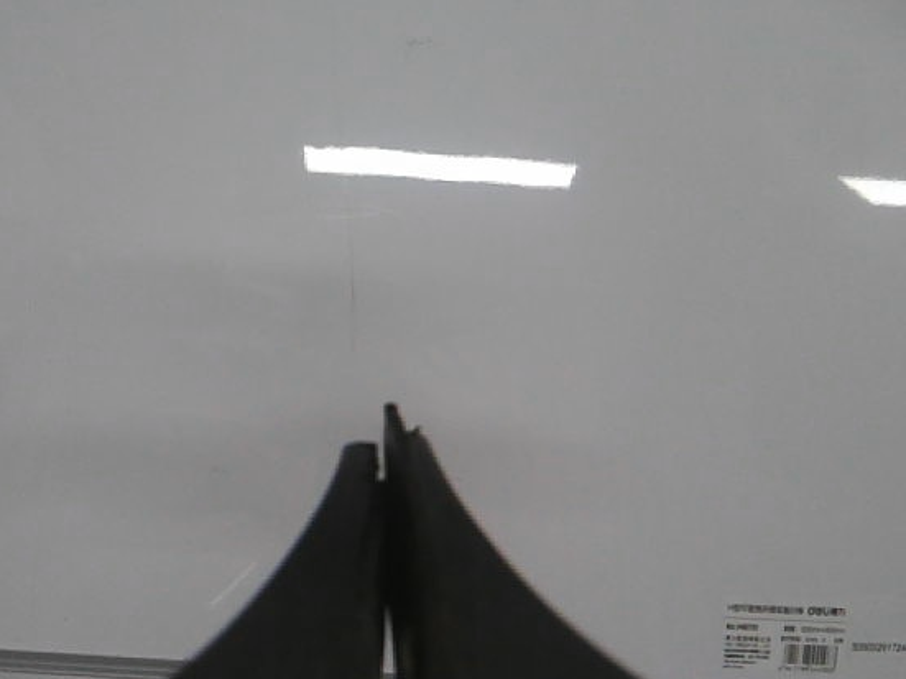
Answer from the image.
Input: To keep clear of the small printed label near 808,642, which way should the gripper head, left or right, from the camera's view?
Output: left
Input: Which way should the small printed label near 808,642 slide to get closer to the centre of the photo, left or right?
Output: left
